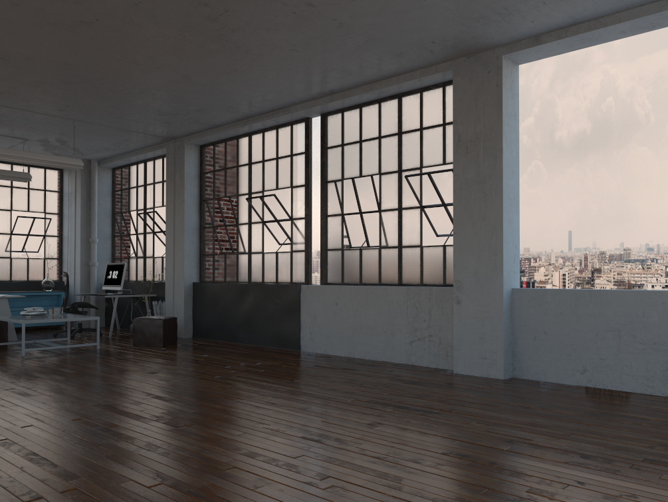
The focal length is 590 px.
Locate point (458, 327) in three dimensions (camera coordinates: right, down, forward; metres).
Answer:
(1.28, 0.79, 6.06)

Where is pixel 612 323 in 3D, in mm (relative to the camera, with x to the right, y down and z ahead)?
(2472, 646, 5213)

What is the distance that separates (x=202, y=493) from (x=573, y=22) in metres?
4.93

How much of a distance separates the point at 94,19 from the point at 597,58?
31.3 metres

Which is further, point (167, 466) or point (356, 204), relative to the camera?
point (356, 204)

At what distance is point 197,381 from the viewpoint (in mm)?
5623

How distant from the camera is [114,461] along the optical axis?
3.19 metres

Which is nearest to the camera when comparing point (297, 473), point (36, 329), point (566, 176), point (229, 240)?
point (297, 473)

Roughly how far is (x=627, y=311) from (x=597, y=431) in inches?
67.3

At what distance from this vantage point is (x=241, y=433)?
3.74 meters

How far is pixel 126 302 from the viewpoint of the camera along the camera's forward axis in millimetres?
11088

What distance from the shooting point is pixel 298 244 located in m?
8.19

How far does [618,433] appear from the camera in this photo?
3.73 meters

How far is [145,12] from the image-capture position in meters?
5.12

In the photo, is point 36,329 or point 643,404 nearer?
point 643,404

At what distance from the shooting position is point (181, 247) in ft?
31.5

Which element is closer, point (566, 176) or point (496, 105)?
point (496, 105)

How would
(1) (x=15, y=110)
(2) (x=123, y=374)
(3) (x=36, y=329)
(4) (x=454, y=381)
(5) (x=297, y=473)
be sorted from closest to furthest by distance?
(5) (x=297, y=473) < (4) (x=454, y=381) < (2) (x=123, y=374) < (1) (x=15, y=110) < (3) (x=36, y=329)

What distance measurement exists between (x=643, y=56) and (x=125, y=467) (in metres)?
31.9

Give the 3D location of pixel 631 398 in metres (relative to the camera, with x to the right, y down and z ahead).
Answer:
(2.46, 1.22, 4.83)

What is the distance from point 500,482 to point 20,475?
7.88ft

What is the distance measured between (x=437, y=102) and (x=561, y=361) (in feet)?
10.2

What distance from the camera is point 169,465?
122 inches
